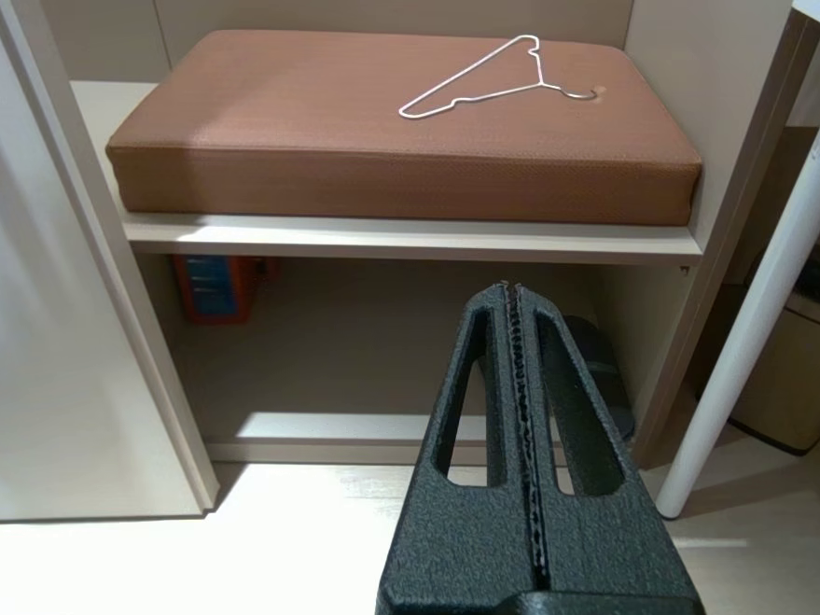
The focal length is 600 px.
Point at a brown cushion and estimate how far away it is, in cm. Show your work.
Location: (270, 141)
Edge pixels: (127, 119), (681, 134)
Span in pixels = √((681 − 127)² + (134 − 119)²) = 554 px
True span ≈ 68.3 cm
Distance = focal length × true span ÷ span in pixels = 600 × 68.3 ÷ 554 = 74.0 cm
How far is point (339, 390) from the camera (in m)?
1.032
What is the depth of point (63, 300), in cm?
63.6
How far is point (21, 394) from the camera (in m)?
0.719
